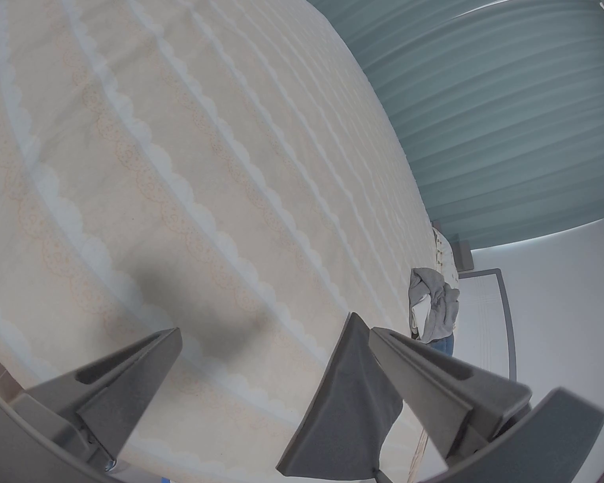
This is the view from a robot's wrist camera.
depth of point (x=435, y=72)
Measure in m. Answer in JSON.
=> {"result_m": 0.959}
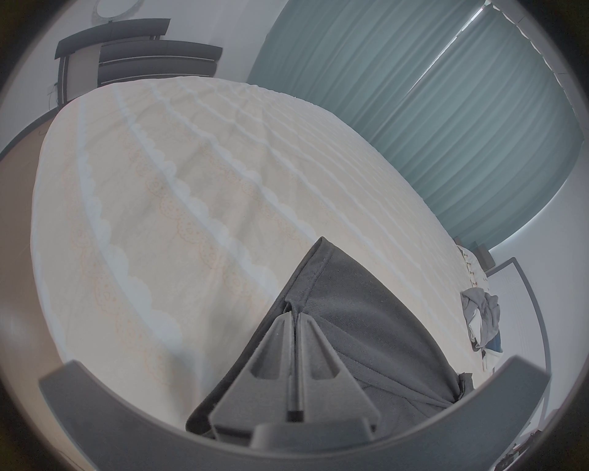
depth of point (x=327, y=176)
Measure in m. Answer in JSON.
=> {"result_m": 0.274}
